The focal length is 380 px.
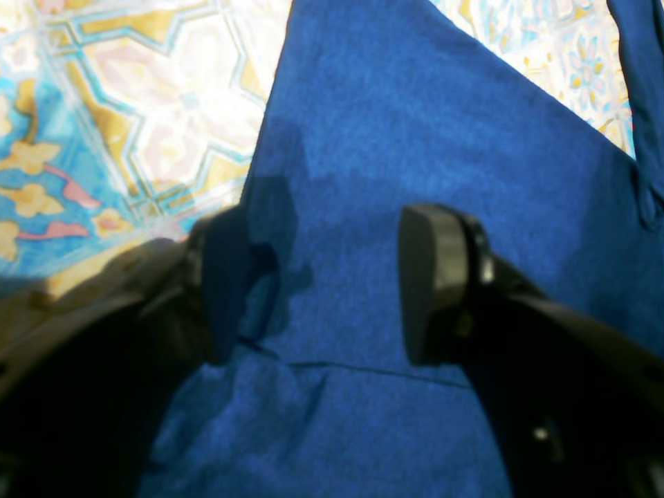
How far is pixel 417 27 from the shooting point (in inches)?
9.77

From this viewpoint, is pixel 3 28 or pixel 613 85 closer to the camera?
pixel 3 28

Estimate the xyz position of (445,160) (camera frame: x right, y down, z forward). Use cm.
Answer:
(7.7, -6.1, 25.7)

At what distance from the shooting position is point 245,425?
188 millimetres

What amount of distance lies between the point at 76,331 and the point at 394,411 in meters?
0.205

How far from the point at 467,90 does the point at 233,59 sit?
168mm

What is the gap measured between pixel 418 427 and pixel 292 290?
0.408 feet

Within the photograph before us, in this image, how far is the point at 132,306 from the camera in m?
0.073

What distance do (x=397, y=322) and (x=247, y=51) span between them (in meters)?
0.174

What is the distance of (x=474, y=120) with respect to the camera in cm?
27.2

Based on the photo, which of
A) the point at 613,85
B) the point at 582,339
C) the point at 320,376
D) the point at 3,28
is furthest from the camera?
the point at 613,85

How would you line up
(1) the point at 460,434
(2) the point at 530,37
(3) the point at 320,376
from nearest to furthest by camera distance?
1. (3) the point at 320,376
2. (1) the point at 460,434
3. (2) the point at 530,37

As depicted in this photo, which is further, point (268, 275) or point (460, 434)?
point (460, 434)

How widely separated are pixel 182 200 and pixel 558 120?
316 mm

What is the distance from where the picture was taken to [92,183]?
0.521 ft

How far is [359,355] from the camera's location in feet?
0.727

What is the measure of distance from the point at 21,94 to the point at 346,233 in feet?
0.517

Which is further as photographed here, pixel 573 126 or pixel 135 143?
pixel 573 126

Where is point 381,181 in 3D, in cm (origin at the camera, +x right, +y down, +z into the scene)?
(3.0, -4.1, 23.1)

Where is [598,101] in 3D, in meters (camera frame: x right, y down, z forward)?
(0.258, -0.143, 0.359)

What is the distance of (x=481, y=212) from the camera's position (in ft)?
0.899

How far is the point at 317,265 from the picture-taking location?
20.9 cm

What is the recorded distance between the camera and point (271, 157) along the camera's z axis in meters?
0.197
